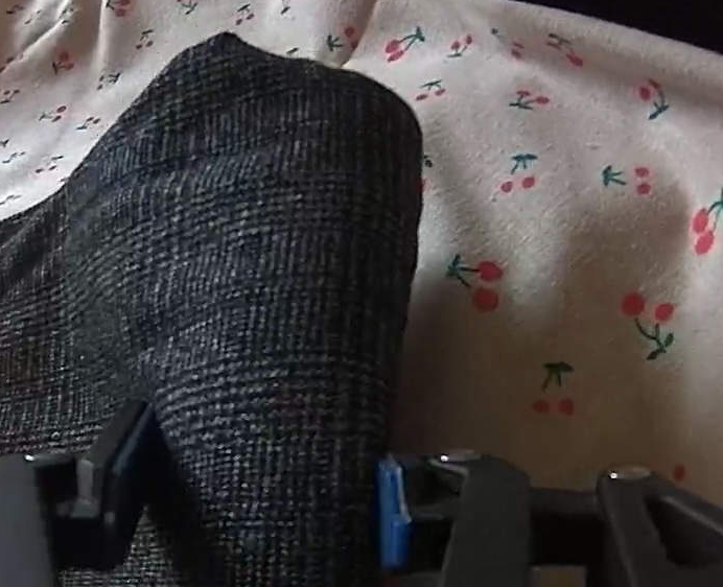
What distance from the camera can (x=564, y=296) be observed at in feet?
0.631

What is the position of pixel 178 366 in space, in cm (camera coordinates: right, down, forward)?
(-3.2, 1.3, 13.5)

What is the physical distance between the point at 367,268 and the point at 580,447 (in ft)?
0.267

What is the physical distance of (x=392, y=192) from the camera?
0.139m

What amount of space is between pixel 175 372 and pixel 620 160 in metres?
0.133

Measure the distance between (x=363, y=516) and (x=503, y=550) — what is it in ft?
0.129

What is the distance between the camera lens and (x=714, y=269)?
0.560ft

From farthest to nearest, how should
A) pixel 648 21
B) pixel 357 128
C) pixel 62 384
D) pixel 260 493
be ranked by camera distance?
pixel 648 21 → pixel 62 384 → pixel 357 128 → pixel 260 493

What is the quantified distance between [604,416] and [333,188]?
90mm

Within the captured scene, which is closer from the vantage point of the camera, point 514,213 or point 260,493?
point 260,493

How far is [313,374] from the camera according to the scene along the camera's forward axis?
0.122 m

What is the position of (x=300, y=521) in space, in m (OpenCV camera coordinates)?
(-0.008, 0.034, 0.112)

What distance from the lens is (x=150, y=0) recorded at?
385 millimetres

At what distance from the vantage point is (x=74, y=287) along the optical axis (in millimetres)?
174

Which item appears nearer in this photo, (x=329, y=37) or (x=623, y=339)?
(x=623, y=339)

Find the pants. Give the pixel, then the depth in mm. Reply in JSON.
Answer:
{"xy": [214, 245], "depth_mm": 143}

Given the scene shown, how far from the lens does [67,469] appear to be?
0.094 m

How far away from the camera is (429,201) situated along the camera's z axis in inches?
8.63
